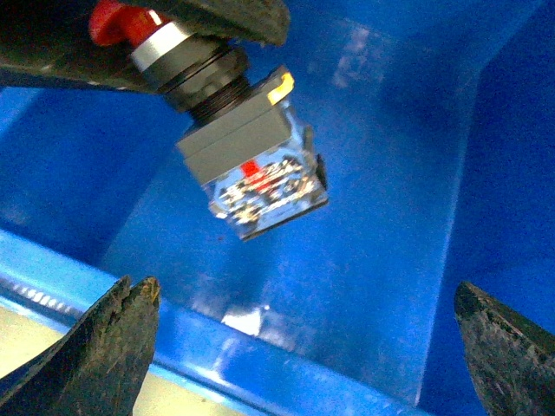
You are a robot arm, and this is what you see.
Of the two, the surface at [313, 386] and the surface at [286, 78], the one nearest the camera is the surface at [286, 78].
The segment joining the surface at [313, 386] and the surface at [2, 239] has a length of 14cm.
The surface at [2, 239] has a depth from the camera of 15cm.
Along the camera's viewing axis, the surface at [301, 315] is 29cm out.
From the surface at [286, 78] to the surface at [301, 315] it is 24cm.
